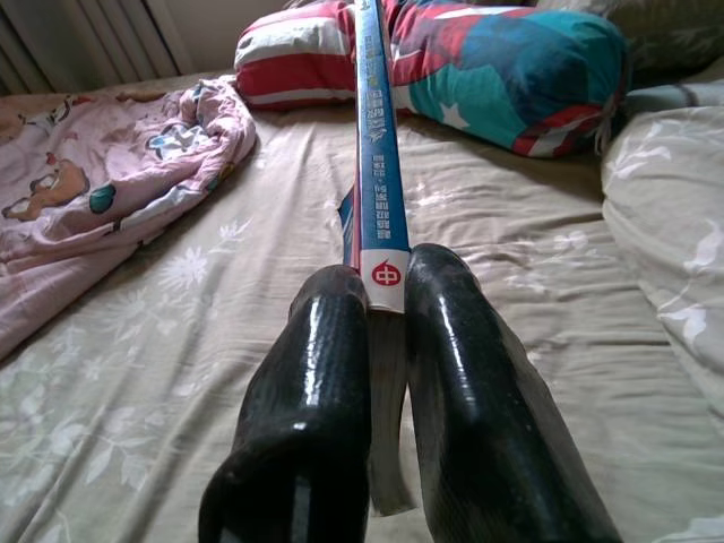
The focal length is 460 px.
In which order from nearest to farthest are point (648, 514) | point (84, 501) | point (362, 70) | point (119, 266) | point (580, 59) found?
point (362, 70)
point (648, 514)
point (84, 501)
point (580, 59)
point (119, 266)

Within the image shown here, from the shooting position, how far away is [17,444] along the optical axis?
0.506 metres

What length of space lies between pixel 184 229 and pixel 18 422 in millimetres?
368

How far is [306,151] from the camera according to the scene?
89.9 centimetres

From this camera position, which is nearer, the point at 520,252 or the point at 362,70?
the point at 362,70

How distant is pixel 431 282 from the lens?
8.0cm

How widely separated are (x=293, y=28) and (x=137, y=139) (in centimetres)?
43.9

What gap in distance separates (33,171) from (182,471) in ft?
2.980

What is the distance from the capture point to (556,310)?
521 millimetres

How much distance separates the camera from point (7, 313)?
62.6 cm

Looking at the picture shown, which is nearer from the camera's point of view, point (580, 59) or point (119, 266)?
point (580, 59)

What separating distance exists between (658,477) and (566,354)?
0.139 meters

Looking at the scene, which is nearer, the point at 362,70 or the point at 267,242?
the point at 362,70

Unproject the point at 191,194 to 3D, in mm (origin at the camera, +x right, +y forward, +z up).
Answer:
(-291, 793, 130)

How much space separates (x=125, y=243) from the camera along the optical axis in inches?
28.27

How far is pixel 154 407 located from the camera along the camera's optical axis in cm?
51.1

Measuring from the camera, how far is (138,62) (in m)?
1.468

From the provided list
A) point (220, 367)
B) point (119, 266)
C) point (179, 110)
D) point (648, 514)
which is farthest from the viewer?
point (179, 110)

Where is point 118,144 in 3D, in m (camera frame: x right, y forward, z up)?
(-0.559, 1.050, 0.290)

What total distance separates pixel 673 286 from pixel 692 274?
0.024 meters

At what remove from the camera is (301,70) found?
97.7cm

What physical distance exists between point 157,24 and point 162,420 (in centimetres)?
134.5

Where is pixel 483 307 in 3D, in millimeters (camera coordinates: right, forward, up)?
(21, 74, -6)
